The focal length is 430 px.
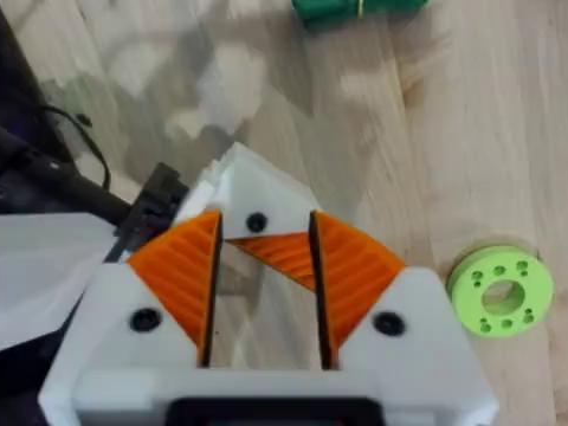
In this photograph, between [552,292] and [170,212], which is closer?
[170,212]

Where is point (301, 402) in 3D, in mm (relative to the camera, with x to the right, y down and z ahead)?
(4, 42, 98)

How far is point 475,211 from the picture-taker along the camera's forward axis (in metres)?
0.396

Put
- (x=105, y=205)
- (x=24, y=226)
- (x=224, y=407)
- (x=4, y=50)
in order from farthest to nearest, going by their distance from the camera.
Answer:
(x=4, y=50) > (x=105, y=205) > (x=24, y=226) > (x=224, y=407)

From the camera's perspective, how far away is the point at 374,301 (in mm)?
133

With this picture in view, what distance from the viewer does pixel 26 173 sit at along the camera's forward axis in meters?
0.190

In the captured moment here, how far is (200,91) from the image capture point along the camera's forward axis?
1.165 feet

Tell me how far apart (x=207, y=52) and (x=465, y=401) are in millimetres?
314

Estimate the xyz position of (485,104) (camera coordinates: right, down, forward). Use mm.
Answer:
(164, -89, 362)

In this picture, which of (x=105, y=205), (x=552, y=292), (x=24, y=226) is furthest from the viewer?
(x=552, y=292)

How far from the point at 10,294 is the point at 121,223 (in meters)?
0.063

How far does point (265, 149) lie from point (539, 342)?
333 millimetres

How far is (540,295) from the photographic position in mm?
403

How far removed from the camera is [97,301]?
12.8cm

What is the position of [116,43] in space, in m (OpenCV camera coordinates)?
(-0.136, -0.138, 0.341)

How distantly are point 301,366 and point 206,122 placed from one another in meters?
0.268

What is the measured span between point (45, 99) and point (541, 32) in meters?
0.403

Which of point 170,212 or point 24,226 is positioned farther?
point 170,212

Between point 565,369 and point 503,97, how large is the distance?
0.291 metres

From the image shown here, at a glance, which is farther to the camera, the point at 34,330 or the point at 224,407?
the point at 34,330

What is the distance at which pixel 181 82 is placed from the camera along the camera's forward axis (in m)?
0.353

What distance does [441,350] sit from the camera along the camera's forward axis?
4.57 inches

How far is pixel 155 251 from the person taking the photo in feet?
0.506
